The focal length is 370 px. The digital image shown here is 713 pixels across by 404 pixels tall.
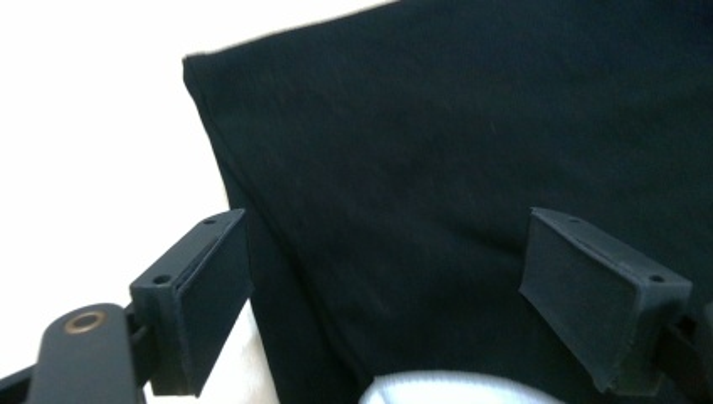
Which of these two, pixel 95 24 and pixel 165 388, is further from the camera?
pixel 95 24

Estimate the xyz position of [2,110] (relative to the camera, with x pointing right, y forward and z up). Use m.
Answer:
(-0.167, 0.171, 0.043)

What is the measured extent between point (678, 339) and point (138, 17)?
26.3 centimetres

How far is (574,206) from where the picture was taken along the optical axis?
18.0 centimetres

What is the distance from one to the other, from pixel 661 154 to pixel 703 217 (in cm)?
3.7

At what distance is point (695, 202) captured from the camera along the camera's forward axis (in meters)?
0.18

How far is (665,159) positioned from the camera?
190 millimetres

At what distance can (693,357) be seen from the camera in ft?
0.20

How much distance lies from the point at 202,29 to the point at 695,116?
27.8cm

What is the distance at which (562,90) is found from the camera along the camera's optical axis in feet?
0.67

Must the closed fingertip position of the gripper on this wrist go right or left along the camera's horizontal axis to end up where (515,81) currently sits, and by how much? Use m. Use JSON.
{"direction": "right", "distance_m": 0.080}

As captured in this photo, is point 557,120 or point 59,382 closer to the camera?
point 59,382

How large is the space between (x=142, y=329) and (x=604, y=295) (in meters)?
0.09

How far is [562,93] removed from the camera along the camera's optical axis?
0.20m

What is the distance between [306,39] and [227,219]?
0.15m

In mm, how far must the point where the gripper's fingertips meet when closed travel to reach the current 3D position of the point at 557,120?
138

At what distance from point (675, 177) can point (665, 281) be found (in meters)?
0.16

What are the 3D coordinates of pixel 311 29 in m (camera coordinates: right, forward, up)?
(-0.026, 0.210, 0.100)

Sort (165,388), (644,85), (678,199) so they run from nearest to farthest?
(165,388), (678,199), (644,85)

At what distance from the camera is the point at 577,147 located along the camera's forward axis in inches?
7.49

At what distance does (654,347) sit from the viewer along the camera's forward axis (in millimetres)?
67

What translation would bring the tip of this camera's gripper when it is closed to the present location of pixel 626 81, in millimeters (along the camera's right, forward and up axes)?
(147, 96, 77)

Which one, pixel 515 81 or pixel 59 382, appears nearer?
pixel 59 382

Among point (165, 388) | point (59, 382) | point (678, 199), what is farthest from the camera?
point (678, 199)

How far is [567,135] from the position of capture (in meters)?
0.19

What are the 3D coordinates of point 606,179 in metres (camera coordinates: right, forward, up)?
(0.127, 0.184, 0.012)

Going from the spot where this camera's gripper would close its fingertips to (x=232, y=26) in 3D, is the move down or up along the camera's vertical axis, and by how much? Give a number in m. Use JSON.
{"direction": "up", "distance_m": 0.108}
